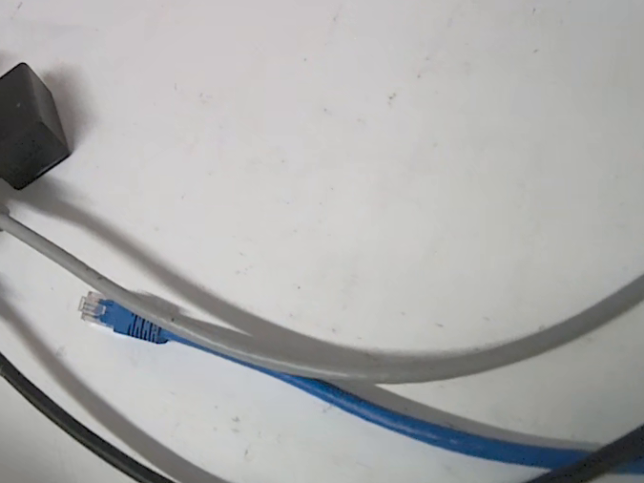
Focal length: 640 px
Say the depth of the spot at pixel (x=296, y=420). ~8.6 inches
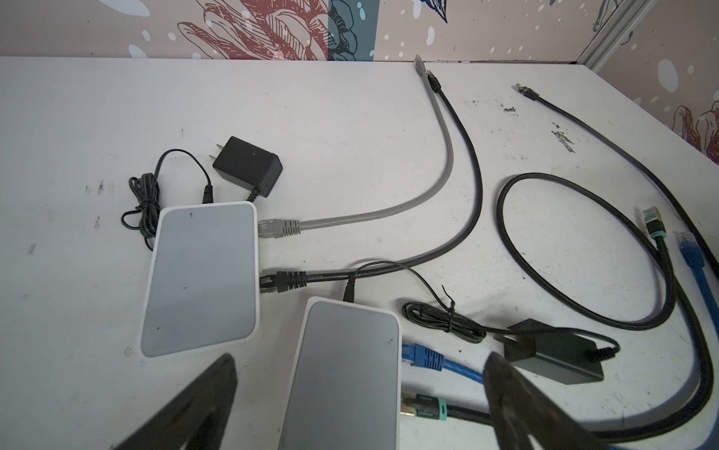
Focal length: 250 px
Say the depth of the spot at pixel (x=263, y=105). ~12.7 inches
